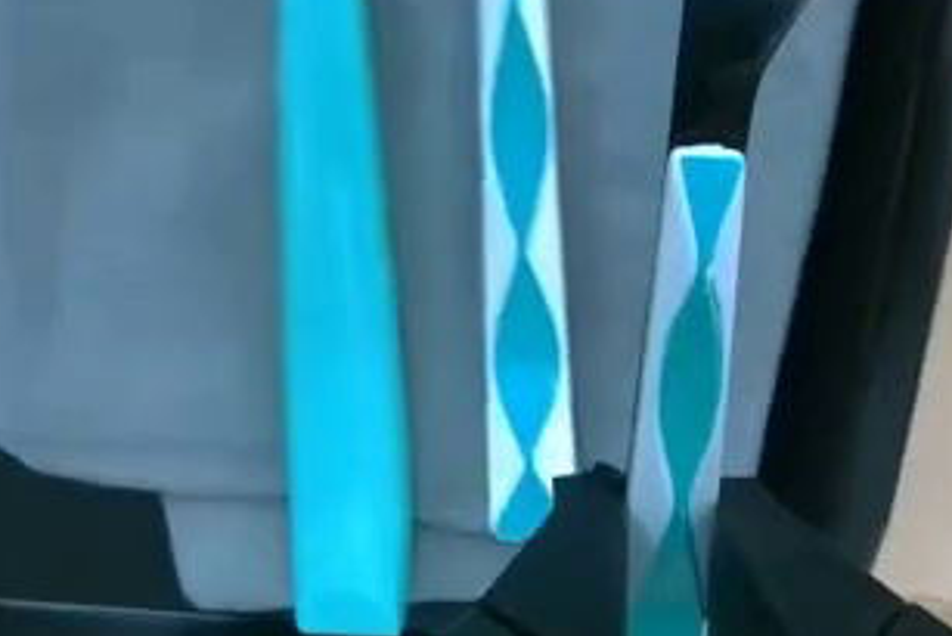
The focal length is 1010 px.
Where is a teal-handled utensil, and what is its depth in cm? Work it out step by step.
Pixel: (351, 510)
Opposite edges: (282, 226), (387, 221)
Size in pixels = √((387 - 282)² + (226 - 221)²) = 105 px
Real size ≈ 1.5 cm
Distance = focal length · real size / size in pixels = 1010 · 1.5 / 105 = 14.4 cm
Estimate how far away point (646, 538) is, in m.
0.097
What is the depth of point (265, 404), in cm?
16.0
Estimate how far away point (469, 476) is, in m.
0.165
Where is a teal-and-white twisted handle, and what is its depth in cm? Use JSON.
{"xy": [689, 345], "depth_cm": 9.4}
